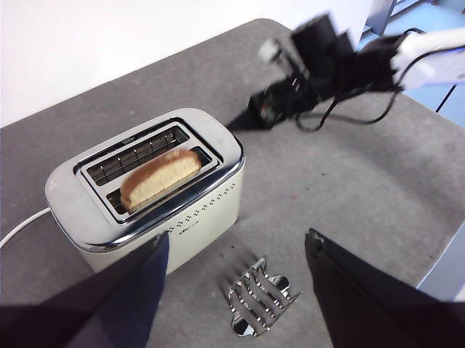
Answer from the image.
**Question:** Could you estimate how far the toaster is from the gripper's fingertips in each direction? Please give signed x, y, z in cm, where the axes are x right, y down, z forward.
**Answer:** (-5.5, 2.2, 30.1)

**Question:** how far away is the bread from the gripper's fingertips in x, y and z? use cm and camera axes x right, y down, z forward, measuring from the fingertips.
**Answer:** (-9.2, -2.4, 26.0)

